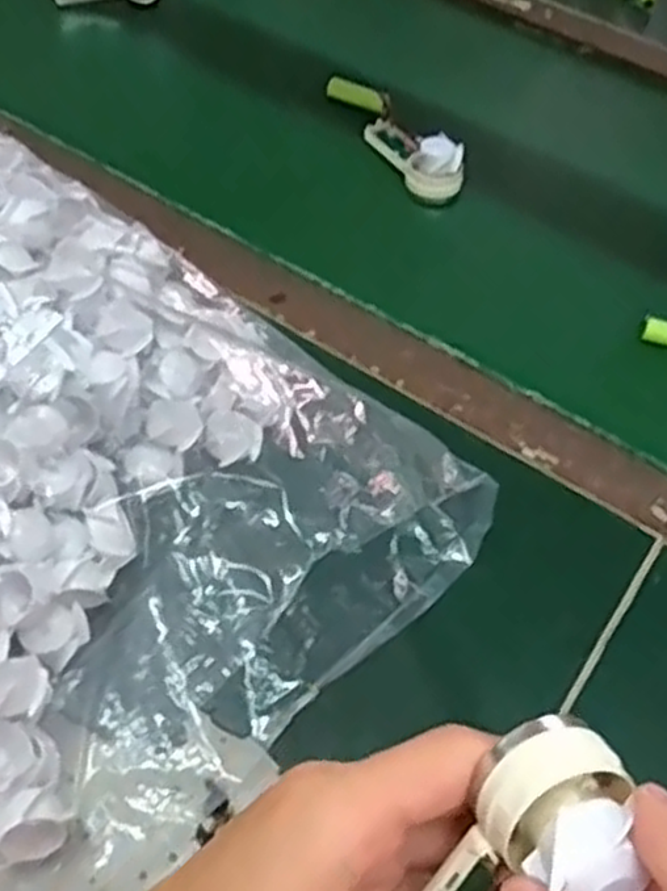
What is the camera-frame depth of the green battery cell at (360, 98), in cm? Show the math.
Edge pixels: (326, 86), (388, 107)
Real size across the line of sight ≈ 5.0 cm
Apparent size = sqrt((388 - 326)^2 + (107 - 86)^2) = 65 px
Focal length ≈ 920 px
Distance = focal length * real size / apparent size = 920 * 5.0 / 65 = 70.8 cm
